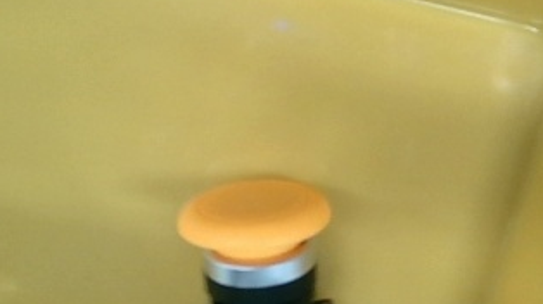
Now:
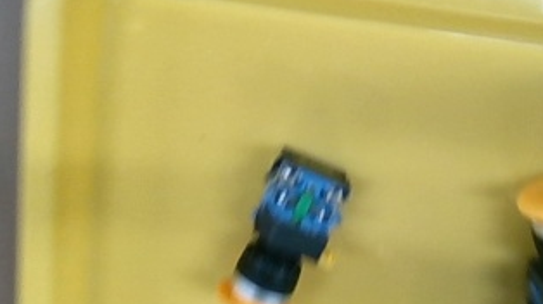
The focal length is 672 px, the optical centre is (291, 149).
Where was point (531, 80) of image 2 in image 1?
[223, 17]
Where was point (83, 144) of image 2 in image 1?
out of view
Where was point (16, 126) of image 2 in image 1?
out of view
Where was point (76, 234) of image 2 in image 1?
out of view
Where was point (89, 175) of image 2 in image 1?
out of view
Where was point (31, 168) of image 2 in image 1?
out of view
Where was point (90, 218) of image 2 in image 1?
out of view
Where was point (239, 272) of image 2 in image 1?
out of view
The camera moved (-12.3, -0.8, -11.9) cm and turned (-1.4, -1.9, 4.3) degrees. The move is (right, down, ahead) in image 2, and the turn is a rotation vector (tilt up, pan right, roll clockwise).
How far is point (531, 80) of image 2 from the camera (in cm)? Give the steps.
In image 1: (223, 17)
Lens distortion: small
Without the rotation = (223, 17) rotated by (1.4, 1.9, -4.3) degrees = (235, 5)
Shift in x = 235 − 531 = -296 px
Pixels from centre = 235 − 291 = -56 px
Depth = (focal length × move right − pixels from centre × move ahead) / shift = (672 × (-12.3) − (-56) × (-11.9)) / (-296) = (-8265.6 − 666.4) / (-296) = -8932 / (-296) = 30.2 cm
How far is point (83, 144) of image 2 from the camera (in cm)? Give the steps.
In image 1: out of view, so can't triangulate
Depth ≈ 30.6 cm
